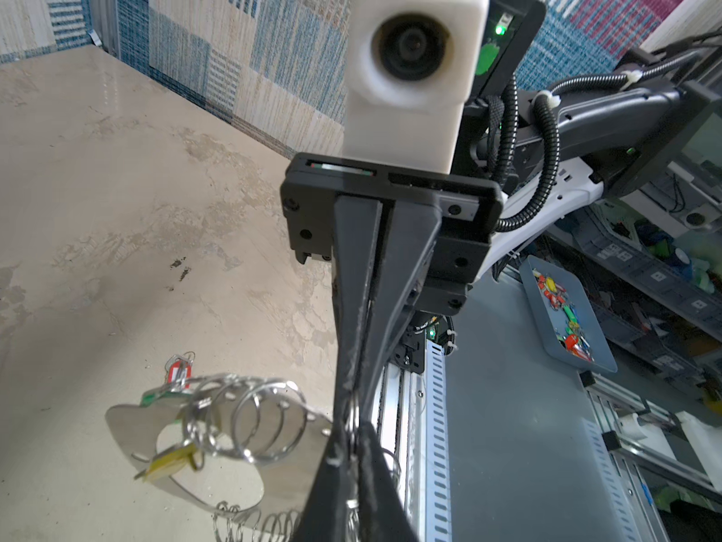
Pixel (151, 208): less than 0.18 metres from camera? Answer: No.
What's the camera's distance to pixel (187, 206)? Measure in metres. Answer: About 0.476 metres.
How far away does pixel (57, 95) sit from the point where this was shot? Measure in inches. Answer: About 18.9 inches.
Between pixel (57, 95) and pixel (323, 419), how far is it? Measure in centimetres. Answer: About 69.7 centimetres.
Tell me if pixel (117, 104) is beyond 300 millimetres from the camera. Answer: Yes.
